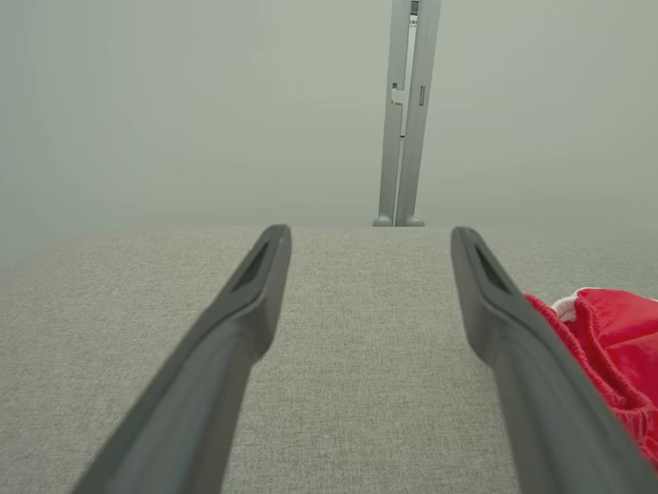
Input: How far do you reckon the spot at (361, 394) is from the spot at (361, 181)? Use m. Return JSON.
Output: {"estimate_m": 0.57}
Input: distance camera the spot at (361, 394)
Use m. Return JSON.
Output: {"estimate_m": 0.27}
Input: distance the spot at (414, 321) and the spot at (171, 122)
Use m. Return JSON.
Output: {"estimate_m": 0.61}
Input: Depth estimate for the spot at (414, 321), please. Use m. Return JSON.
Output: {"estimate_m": 0.33}
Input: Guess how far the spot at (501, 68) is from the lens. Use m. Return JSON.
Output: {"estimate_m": 0.68}
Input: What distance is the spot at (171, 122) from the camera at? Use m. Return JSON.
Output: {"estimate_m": 0.73}
